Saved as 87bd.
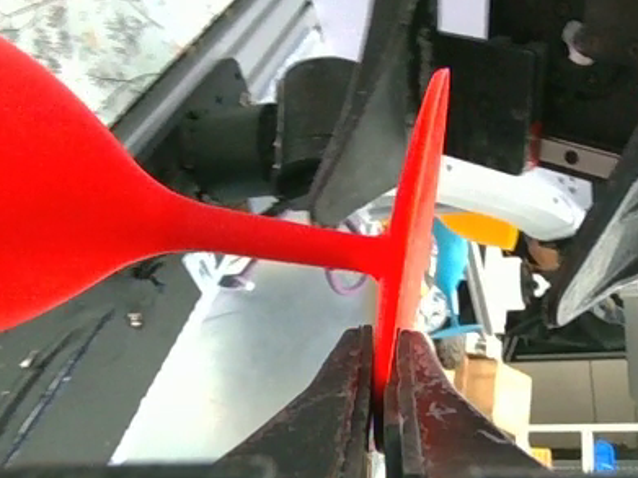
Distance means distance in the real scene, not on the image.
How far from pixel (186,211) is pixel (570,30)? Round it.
0.16 meters
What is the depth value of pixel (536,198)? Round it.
0.50 meters
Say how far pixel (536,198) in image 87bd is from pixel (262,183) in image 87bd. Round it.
0.20 meters
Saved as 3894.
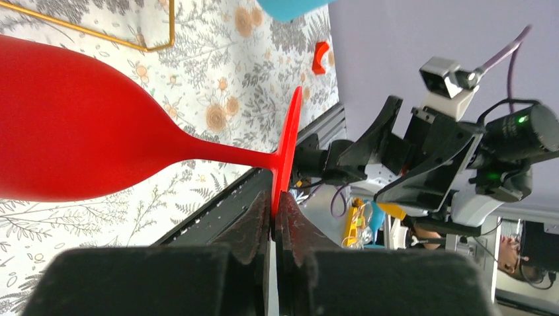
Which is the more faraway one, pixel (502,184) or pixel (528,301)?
pixel (528,301)
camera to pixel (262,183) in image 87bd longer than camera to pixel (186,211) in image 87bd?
yes
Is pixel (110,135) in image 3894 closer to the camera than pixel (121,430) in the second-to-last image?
yes
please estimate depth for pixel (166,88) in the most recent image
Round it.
0.36 meters
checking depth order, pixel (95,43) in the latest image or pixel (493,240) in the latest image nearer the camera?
pixel (95,43) in the latest image
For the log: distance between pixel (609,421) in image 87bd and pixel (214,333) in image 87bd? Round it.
4.25 meters
